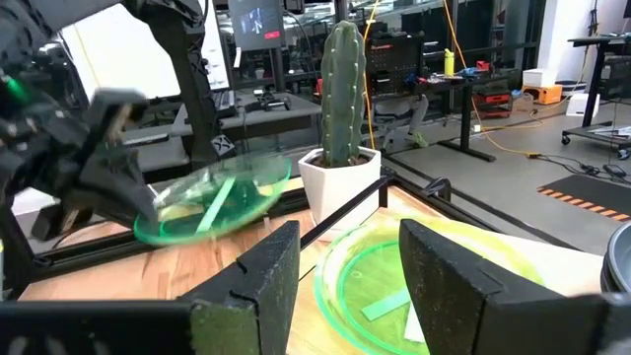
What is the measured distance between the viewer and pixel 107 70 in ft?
9.309

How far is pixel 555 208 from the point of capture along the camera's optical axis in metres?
2.188

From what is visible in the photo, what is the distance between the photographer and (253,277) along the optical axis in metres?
0.067

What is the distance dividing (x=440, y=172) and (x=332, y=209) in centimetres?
262.1

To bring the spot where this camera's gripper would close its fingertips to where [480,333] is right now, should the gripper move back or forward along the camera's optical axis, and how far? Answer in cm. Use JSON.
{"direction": "back", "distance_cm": 4.7}

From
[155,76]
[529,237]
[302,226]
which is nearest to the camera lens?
[302,226]

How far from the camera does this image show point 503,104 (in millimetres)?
4489

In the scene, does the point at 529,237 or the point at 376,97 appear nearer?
the point at 529,237

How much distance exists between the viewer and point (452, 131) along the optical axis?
3965 mm

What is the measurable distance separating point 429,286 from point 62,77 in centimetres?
397.7

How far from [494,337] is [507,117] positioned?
5.021 metres

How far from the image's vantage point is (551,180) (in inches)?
100.71

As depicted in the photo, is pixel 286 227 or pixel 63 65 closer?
pixel 286 227

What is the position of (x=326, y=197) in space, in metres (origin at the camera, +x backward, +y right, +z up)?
(-0.534, 0.006, -0.032)

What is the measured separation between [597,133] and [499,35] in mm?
2283

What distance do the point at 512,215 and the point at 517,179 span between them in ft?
2.035

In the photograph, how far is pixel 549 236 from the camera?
6.277 ft

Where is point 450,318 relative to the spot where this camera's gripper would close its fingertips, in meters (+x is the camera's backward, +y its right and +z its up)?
(0.035, 0.019, -0.014)

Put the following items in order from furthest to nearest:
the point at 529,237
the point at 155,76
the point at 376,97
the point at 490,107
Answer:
the point at 490,107, the point at 155,76, the point at 376,97, the point at 529,237

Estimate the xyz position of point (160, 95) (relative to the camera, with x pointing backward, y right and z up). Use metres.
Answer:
(-3.062, -1.555, 0.794)

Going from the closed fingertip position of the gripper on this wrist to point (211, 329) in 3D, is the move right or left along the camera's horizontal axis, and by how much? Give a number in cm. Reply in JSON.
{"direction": "left", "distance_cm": 2.5}

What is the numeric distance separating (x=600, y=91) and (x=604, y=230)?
100.34 inches

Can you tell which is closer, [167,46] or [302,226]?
[167,46]

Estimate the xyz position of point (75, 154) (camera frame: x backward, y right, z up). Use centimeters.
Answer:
(-29.9, -23.2, 2.3)

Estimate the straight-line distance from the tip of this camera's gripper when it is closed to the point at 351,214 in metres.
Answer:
0.452

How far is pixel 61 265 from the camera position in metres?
0.565

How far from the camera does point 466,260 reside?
7.6cm
